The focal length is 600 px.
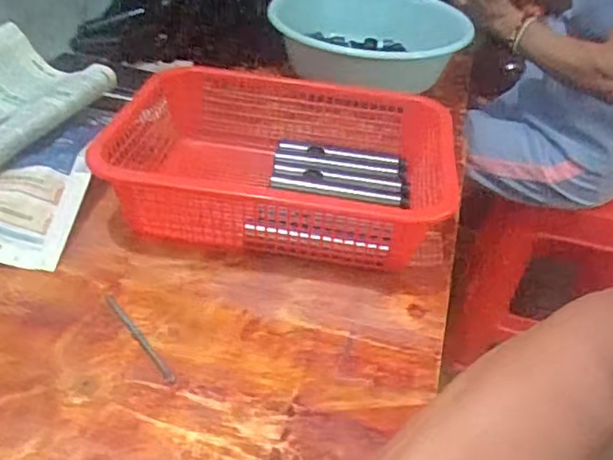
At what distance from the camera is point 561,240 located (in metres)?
1.131

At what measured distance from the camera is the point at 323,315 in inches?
20.81

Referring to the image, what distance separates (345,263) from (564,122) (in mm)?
593

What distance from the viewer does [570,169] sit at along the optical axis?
100.9 cm

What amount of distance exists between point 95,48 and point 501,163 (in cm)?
66.8

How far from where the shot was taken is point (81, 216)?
0.593m

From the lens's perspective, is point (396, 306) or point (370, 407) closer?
point (370, 407)

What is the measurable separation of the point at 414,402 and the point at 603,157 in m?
0.717

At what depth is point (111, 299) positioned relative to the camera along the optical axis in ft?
1.698

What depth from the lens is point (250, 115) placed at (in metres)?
0.718

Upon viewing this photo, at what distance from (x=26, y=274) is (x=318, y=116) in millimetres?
356

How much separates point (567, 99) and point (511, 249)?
30.3 centimetres

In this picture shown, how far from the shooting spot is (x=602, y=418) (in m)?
0.310

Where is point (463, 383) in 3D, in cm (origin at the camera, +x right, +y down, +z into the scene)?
(8.9, 8.8, 34.3)

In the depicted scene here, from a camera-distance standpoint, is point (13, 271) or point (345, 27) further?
point (345, 27)

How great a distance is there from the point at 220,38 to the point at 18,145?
466mm

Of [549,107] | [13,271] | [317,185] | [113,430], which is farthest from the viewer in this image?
[549,107]

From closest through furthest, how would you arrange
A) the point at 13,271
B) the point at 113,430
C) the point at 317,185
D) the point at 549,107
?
the point at 113,430 → the point at 13,271 → the point at 317,185 → the point at 549,107

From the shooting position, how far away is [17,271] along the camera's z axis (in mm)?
537

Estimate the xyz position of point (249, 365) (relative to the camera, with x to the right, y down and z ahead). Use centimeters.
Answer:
(-4.5, 10.8, 47.7)

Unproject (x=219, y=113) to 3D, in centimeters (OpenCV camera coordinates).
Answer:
(-10.3, -13.8, 71.6)

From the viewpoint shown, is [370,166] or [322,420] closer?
[322,420]
